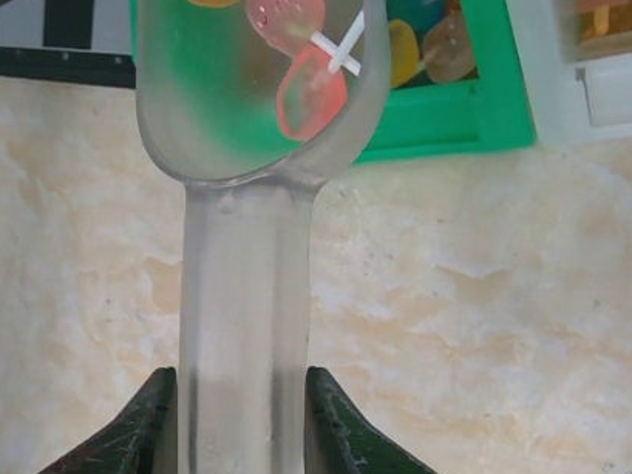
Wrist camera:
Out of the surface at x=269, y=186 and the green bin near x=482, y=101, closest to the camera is the surface at x=269, y=186.
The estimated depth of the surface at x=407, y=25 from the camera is 9.4 inches.
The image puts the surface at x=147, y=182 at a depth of 13.1 inches.
